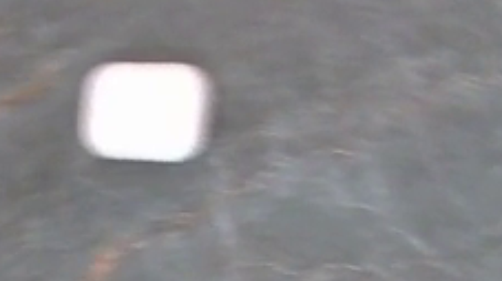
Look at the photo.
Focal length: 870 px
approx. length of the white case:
62 mm
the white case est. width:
44 mm
